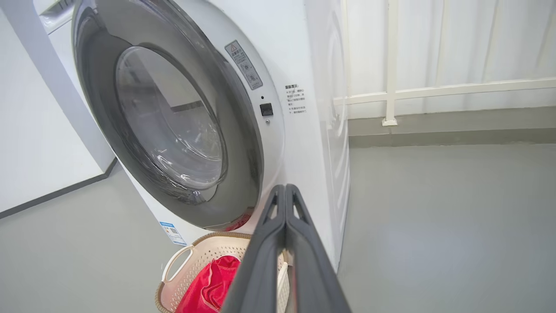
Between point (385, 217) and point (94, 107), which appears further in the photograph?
point (385, 217)

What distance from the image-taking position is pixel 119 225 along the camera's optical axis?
106.7cm

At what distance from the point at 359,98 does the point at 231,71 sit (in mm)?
1088

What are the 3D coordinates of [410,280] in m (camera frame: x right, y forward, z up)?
(0.355, 0.547, -0.283)

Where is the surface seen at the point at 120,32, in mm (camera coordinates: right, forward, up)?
(-272, 362, 245)

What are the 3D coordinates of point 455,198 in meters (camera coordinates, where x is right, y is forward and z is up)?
(0.650, 0.751, -0.090)

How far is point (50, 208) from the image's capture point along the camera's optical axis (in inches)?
57.25

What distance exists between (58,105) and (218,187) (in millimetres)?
1757

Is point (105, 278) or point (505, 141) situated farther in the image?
point (505, 141)

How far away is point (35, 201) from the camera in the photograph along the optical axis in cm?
158.6

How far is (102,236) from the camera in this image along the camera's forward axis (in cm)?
101.5

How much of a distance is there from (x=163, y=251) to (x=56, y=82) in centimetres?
151.7

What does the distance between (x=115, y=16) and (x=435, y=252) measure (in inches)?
35.76

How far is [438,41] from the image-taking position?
1013 millimetres

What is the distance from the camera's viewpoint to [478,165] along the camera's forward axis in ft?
2.859

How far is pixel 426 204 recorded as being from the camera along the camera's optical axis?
0.760m

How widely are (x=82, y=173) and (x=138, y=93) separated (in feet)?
5.439

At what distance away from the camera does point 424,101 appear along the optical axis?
1215 millimetres

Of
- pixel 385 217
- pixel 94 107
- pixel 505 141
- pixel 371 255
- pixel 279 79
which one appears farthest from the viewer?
pixel 505 141

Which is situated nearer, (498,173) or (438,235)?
(438,235)

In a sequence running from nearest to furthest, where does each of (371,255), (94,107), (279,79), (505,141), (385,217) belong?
(279,79)
(94,107)
(371,255)
(385,217)
(505,141)

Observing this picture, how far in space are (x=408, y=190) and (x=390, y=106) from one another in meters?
0.577

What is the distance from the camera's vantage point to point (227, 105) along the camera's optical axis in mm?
339
